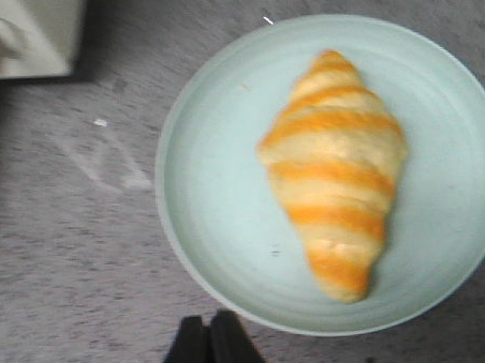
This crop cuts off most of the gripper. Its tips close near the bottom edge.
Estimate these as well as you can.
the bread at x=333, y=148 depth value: 291 millimeters
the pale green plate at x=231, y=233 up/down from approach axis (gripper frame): down 59 millimeters
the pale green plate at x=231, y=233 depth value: 333 millimeters
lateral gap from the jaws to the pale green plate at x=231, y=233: right 14 millimeters
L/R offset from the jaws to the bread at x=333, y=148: right 69 millimeters
